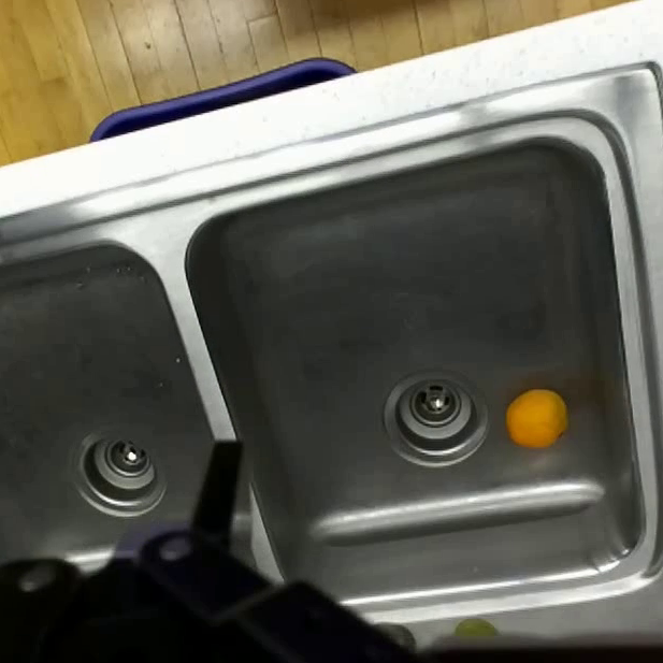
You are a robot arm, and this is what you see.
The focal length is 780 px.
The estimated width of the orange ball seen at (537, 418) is six centimetres.
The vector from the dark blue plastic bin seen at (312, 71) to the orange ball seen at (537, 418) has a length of forty-nine centimetres.
